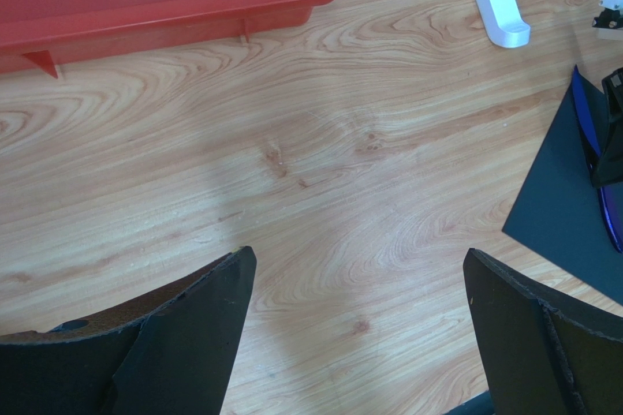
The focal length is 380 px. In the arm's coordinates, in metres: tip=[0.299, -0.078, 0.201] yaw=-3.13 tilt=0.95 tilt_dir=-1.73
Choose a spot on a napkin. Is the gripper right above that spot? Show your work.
Napkin: at (567, 233)
Where the gripper would land: (310, 242)
Offset right in the picture ≈ 0.279 m
Offset up in the picture ≈ 0.010 m
Picture right, in the arm's axes = (cos(yaw), sin(yaw)) = (cos(-3.13), sin(-3.13)) = (-1.000, -0.012)
Picture up, in the arm's axes = (-sin(yaw), cos(yaw)) = (0.012, -1.000)
Move = offset right × picture right + offset up × picture up = 0.279 × (-1.000, -0.012) + 0.010 × (0.012, -1.000) = (-0.279, -0.013) m
Goal = tip + move = (0.299, -0.078) + (-0.279, -0.013) = (0.020, -0.091) m
Length of the move = √((-0.279)² + (-0.013)²) = 0.279 m
Lined up (within 0.02 m)? 0.279 ≥ 0.02, so no
